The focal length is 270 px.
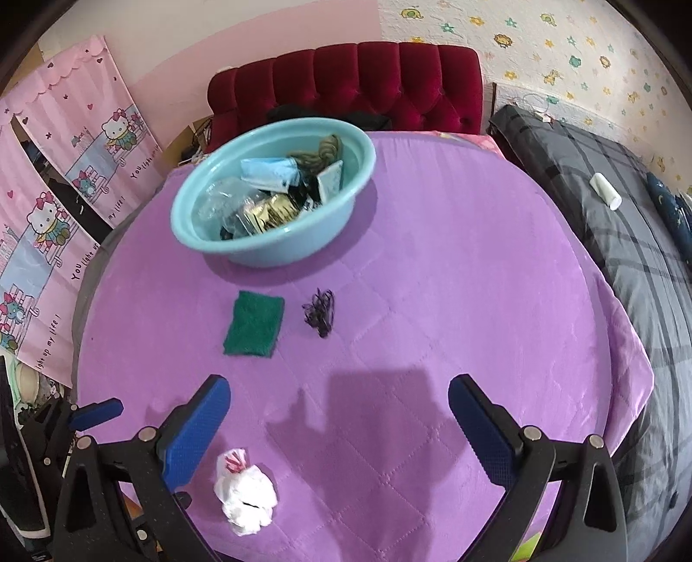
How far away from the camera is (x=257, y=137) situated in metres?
0.356

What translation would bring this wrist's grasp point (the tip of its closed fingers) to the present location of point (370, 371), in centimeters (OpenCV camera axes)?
(2.6, 3.2, 11.8)

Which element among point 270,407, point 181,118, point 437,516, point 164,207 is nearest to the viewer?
point 437,516

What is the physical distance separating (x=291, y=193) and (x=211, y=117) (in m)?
1.231

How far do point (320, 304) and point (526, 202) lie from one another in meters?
0.331

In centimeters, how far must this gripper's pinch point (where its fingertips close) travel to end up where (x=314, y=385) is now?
13.4

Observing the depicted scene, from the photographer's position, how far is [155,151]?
116.4cm

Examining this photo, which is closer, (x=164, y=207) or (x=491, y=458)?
(x=491, y=458)

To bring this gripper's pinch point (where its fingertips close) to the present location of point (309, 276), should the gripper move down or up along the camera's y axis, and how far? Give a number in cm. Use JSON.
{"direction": "up", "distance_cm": 6.4}

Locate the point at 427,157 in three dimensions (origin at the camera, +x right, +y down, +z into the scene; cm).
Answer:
(14.7, -24.2, 38.7)

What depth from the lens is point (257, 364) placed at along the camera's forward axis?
272 millimetres

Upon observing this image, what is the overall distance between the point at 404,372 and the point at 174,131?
1777 millimetres

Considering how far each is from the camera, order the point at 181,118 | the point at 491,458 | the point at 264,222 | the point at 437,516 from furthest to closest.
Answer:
1. the point at 181,118
2. the point at 264,222
3. the point at 437,516
4. the point at 491,458

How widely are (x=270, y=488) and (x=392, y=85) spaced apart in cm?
125.5

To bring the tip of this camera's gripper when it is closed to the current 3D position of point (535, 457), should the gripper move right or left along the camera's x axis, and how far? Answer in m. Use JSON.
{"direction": "right", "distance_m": 0.056}

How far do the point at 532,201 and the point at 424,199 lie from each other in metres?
0.173

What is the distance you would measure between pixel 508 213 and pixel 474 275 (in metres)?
0.126

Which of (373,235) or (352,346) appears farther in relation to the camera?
(373,235)

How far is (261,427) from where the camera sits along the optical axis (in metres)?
0.239

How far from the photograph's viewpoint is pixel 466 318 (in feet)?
0.822

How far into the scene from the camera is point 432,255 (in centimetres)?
29.5

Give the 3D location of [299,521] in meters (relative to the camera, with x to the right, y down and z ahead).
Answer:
(-0.040, 0.213, 0.188)

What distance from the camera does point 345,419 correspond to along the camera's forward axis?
0.755 ft

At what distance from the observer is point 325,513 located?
0.620 feet

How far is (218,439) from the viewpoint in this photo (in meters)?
0.238

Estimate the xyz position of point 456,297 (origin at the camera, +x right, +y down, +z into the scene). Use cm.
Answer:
(12.2, -0.3, 26.4)

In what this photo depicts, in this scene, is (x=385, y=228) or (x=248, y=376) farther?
(x=385, y=228)
